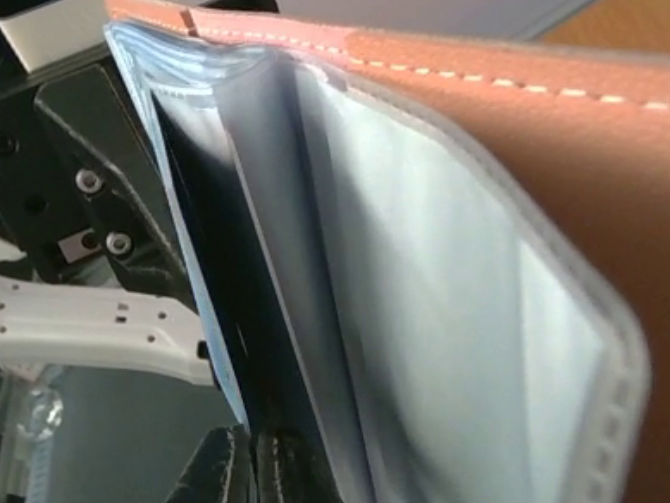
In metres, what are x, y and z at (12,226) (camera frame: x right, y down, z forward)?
(-0.099, -0.007, 0.198)

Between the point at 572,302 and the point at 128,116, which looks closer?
the point at 572,302

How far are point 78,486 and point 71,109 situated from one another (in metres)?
0.688

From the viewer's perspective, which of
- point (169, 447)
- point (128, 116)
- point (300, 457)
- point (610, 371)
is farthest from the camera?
point (169, 447)

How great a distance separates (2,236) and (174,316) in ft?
0.531

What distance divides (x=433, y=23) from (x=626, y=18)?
17.5 centimetres

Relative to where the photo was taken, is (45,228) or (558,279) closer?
(558,279)

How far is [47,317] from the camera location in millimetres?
460

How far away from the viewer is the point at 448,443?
8.9 cm

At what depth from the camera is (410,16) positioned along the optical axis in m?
0.663

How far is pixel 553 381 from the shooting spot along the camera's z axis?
0.212ft

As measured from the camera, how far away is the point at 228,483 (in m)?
0.076

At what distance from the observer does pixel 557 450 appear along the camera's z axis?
0.068m

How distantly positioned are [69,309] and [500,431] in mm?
440

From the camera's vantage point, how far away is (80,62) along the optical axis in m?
0.181

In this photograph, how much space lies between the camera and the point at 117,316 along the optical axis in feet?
1.532

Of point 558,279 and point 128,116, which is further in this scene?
point 128,116

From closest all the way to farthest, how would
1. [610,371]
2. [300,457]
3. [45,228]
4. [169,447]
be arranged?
1. [610,371]
2. [300,457]
3. [45,228]
4. [169,447]

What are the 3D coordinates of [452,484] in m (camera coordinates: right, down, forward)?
(0.015, 0.030, 0.092)

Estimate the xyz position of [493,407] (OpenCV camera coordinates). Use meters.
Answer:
(0.017, 0.017, 0.076)

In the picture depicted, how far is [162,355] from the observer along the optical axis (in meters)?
0.462

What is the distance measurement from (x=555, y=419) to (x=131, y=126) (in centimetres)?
12.2
